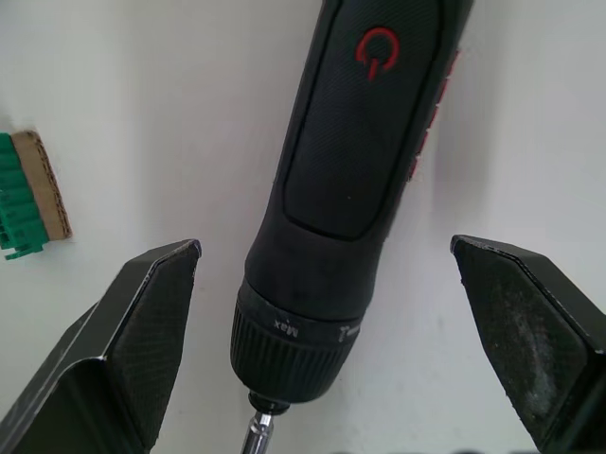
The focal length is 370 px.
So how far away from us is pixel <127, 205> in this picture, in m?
It's 0.175 metres away.
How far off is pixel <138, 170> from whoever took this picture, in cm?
Somewhere near 16.8 centimetres.
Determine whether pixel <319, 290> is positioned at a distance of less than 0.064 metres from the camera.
No
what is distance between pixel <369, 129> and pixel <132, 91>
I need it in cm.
Just about 11.5 centimetres.
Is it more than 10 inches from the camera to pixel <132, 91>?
No
